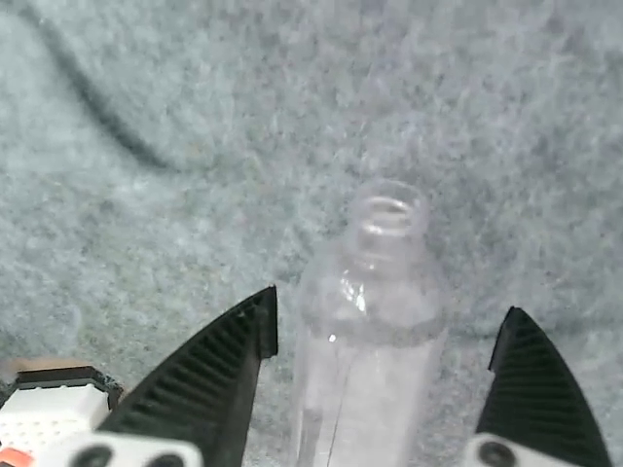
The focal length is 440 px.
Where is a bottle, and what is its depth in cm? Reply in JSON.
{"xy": [373, 323], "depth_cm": 14.7}
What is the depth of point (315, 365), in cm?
16.2
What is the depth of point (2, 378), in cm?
20.6
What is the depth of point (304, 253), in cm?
14.1
